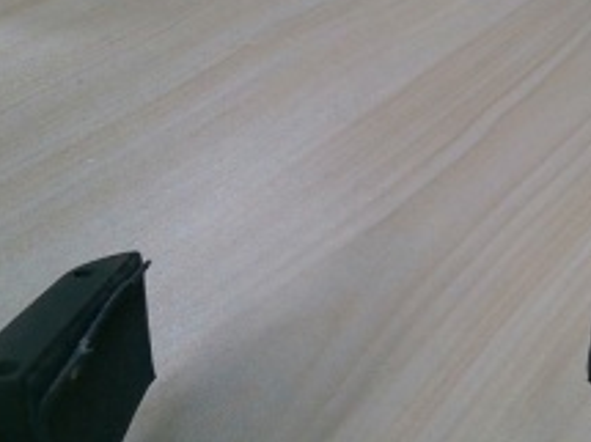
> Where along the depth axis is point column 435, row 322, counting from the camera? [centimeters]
14.7 centimetres
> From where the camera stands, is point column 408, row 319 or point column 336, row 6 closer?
point column 408, row 319
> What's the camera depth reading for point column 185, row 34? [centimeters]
17.4 centimetres
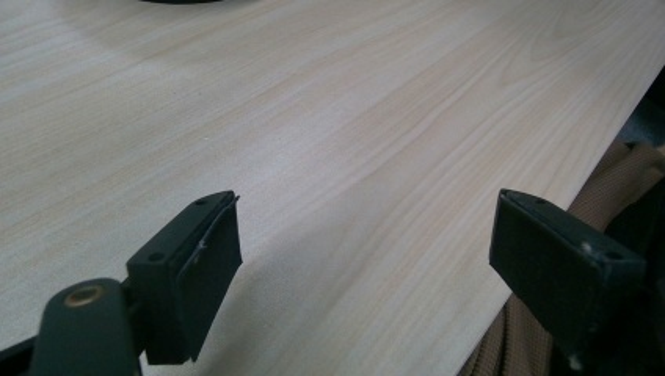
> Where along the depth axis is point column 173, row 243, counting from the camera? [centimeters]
6.8 centimetres
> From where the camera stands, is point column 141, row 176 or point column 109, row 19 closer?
point column 141, row 176
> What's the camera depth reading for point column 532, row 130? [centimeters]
19.5 centimetres
